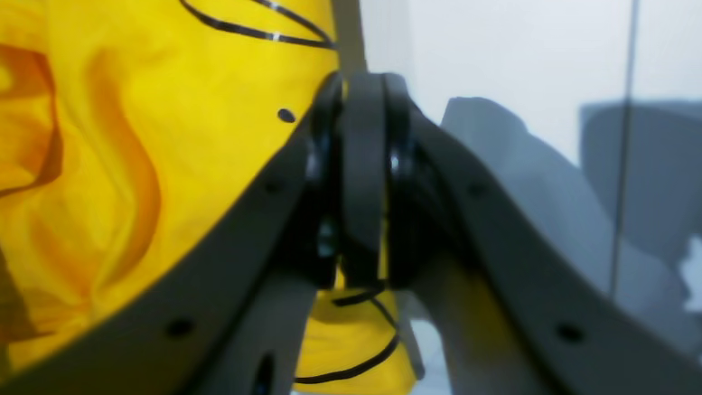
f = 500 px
what is distance between the spot at pixel 483,186 and the spot at pixel 395,187
Give it in centimetres.
1.7 centimeters
Can you see whether the spot at pixel 395,187 or the spot at pixel 130,387 is farther from the camera?
the spot at pixel 395,187
Compute the depth of the spot at pixel 483,186 in camera coordinates. Give it in centimetres.
8.2 centimeters
